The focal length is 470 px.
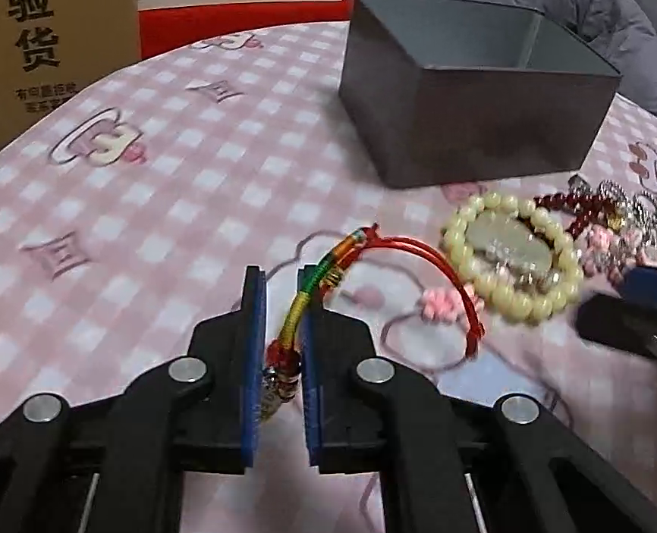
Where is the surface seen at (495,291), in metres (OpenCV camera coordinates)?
(0.069, 0.013, 0.188)

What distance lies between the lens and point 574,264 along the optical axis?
0.640 ft

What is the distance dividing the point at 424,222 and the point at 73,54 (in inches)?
37.70

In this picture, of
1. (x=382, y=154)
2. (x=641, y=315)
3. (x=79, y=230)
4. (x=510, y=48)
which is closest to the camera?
(x=641, y=315)

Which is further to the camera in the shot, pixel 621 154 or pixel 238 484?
pixel 621 154

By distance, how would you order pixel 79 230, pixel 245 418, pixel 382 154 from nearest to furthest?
pixel 245 418, pixel 79 230, pixel 382 154

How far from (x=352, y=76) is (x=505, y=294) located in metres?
0.148

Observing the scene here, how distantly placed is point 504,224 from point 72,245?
196 millimetres

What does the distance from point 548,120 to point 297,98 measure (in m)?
0.147

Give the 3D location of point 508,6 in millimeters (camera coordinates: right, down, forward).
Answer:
(124, -162, 257)

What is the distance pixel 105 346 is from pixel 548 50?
1.006 feet

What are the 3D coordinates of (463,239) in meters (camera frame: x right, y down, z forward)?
(0.060, -0.010, 0.202)

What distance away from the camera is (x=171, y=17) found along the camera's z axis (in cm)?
114.4

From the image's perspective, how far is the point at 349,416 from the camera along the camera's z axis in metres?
0.079

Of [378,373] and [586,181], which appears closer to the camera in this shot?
[378,373]

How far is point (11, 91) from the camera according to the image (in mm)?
829

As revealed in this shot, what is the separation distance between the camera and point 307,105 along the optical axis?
0.263 metres

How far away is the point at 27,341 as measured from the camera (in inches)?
5.67

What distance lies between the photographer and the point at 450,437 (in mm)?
71

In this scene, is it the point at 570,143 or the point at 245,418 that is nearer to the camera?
the point at 245,418

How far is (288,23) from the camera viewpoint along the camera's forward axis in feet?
4.255

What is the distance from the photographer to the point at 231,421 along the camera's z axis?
0.253ft

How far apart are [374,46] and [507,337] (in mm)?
150
